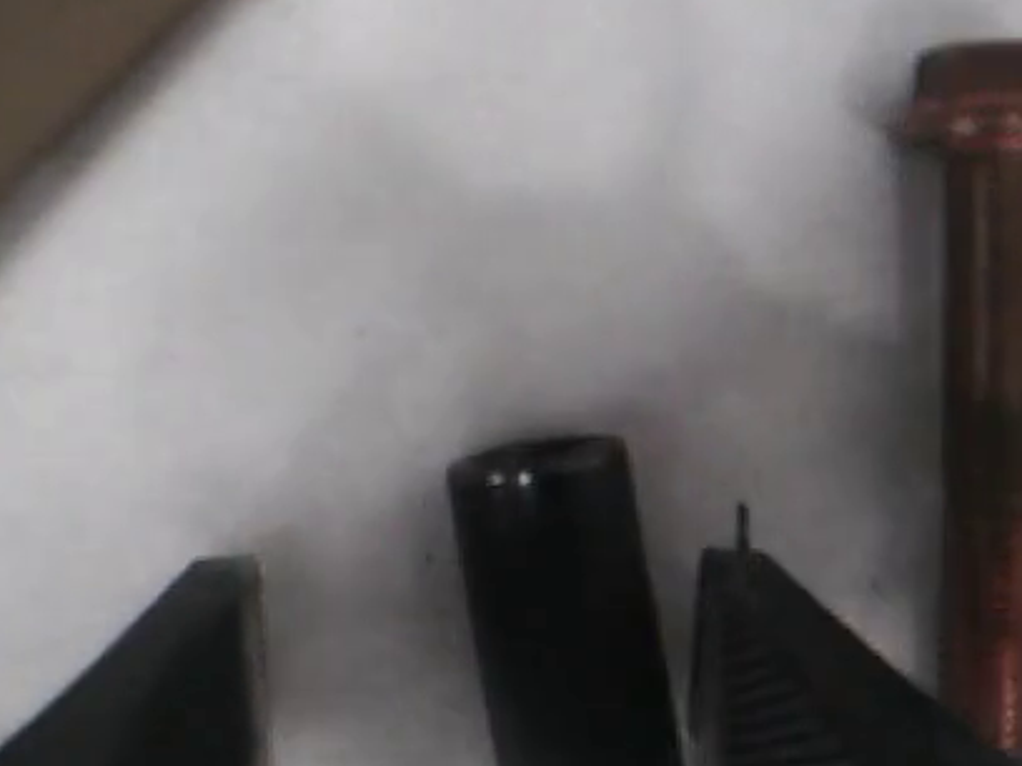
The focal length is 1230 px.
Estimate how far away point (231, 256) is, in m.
0.127
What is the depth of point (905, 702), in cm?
8.7
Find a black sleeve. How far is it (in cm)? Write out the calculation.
Pixel: (564, 622)
Edge pixels: (474, 650), (656, 616)
Apparent span = √((656 − 474)² + (650 − 616)²) = 185 px
Physical span ≈ 1.8 cm
Depth = focal length × physical span ÷ apparent span = 1230 × 1.8 ÷ 185 = 12.0 cm
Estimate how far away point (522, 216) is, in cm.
12.9
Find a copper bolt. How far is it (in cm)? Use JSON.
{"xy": [988, 424], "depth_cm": 12.6}
